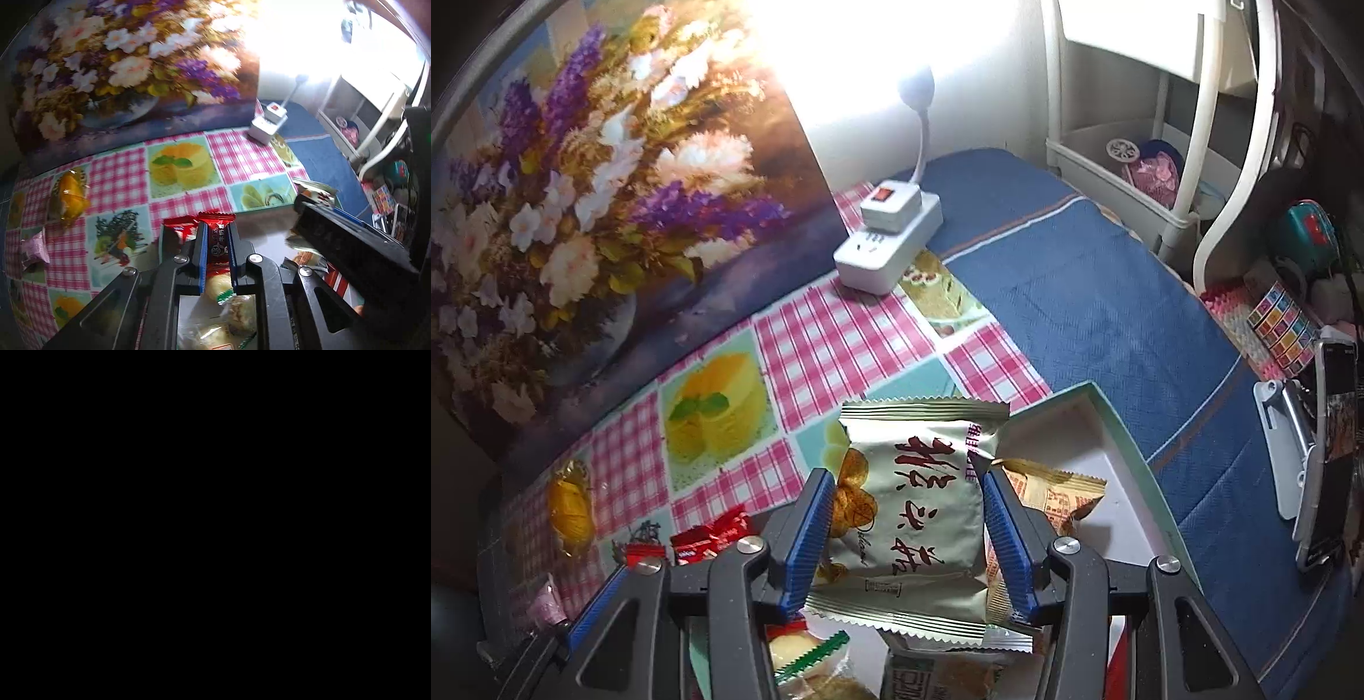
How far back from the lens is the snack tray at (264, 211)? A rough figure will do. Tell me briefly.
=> The depth is 223mm.
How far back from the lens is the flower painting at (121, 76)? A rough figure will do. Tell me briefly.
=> The depth is 200mm.
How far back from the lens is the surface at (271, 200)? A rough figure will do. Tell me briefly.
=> The depth is 257mm.
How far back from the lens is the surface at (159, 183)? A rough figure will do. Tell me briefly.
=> The depth is 257mm.
